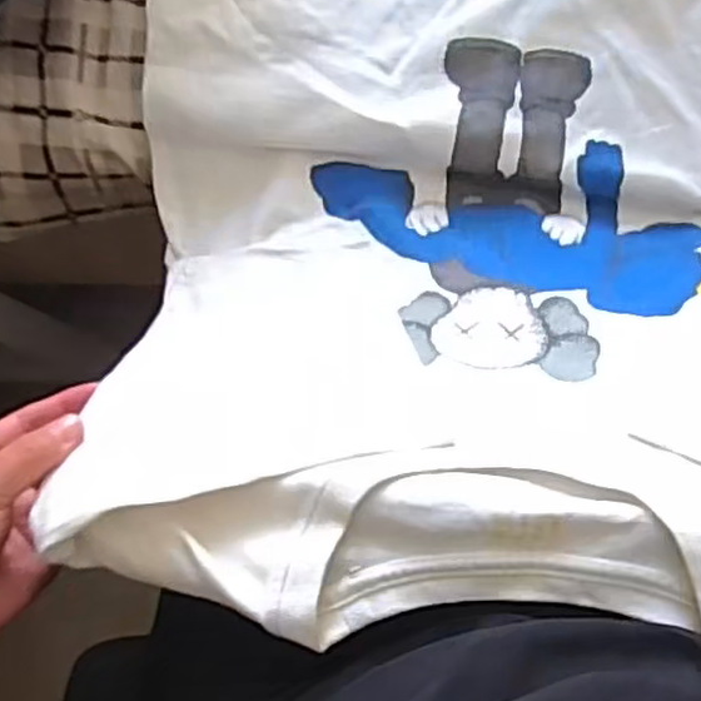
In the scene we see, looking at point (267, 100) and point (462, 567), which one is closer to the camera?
point (462, 567)

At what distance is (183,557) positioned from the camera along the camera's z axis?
37.1cm

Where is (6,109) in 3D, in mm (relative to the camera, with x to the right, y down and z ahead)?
(-204, -146, 574)

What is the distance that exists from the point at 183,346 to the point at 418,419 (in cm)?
13.7

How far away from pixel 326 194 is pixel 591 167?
6.66 inches

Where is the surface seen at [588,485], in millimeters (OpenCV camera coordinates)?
(107, 60, 355)

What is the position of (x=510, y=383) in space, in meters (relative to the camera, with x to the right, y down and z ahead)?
(0.087, 0.018, 0.434)

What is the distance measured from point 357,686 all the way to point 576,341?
22.4cm

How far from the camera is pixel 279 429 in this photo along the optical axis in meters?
0.411

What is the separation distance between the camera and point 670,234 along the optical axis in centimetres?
51.3

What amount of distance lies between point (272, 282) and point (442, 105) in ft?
0.502

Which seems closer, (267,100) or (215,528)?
(215,528)

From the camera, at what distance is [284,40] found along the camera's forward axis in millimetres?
551

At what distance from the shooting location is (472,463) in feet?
1.239

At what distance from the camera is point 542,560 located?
1.151 ft

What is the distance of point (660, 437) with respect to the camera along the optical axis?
389 mm

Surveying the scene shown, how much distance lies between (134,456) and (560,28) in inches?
14.40

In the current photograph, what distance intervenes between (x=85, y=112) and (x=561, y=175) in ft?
0.982

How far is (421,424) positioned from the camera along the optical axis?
1.340 ft

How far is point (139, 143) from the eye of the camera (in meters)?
0.574
